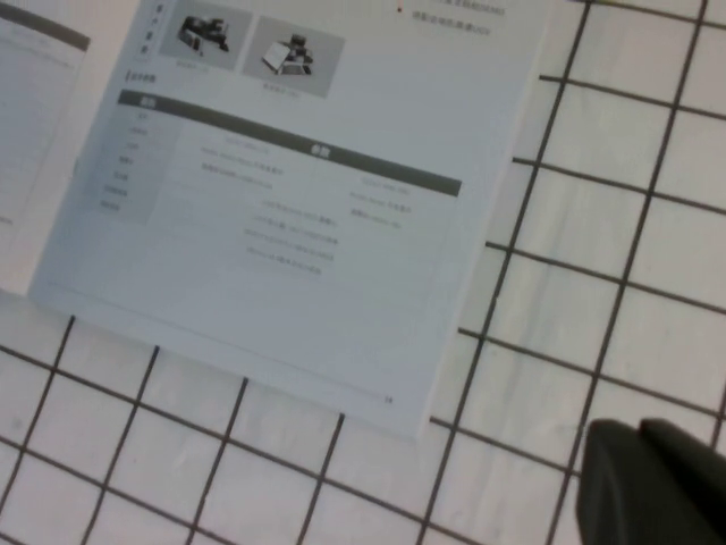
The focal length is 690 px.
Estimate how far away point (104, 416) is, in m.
0.337
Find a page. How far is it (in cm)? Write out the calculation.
Position in the image: (284, 190)
Edge pixels: (106, 94), (486, 221)
Size in pixels = sqrt((486 - 106)**2 + (221 - 94)**2) = 401 px
True size ~ 20.5 cm
Depth = focal length * true size / size in pixels = 690 * 20.5 / 401 = 35.3 cm
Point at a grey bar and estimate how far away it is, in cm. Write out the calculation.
Position in the image: (288, 141)
Edge pixels: (120, 94), (460, 188)
Size in pixels = sqrt((460 - 120)**2 + (188 - 94)**2) = 353 px
True size ~ 18.0 cm
Depth = focal length * true size / size in pixels = 690 * 18.0 / 353 = 35.2 cm
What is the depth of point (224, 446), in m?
0.322
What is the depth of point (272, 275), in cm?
32.2
